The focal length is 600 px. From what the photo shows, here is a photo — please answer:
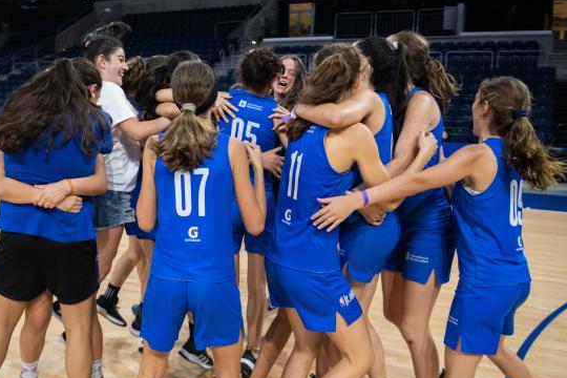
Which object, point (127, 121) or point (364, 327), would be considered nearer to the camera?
point (364, 327)

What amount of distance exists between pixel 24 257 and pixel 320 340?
128 centimetres

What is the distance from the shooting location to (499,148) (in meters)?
2.37

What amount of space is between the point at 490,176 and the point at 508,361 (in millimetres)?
964

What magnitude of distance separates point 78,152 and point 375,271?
1.37m

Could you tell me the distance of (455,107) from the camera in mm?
13979

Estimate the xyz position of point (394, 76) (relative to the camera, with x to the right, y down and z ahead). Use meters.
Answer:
(0.47, -0.48, 2.65)

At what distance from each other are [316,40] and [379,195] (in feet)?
53.7

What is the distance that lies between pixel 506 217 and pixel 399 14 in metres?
16.7

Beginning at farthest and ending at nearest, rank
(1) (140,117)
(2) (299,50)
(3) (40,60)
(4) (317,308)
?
(3) (40,60), (2) (299,50), (1) (140,117), (4) (317,308)

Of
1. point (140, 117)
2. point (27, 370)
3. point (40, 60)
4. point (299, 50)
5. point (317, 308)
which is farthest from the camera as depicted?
point (40, 60)

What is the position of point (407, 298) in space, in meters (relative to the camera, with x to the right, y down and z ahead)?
(0.56, 0.50, 2.78)

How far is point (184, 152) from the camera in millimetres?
2118

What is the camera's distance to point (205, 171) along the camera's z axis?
85.2 inches

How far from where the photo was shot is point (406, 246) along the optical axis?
110 inches

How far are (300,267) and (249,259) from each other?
1237 millimetres

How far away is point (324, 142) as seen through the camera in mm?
2301

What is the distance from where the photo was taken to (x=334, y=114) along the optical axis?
226cm

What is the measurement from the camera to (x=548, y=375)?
356 centimetres

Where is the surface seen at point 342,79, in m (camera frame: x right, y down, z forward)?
(0.22, -0.41, 2.33)

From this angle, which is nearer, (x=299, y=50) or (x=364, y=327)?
(x=364, y=327)

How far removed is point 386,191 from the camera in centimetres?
237

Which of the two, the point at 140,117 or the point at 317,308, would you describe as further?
the point at 140,117
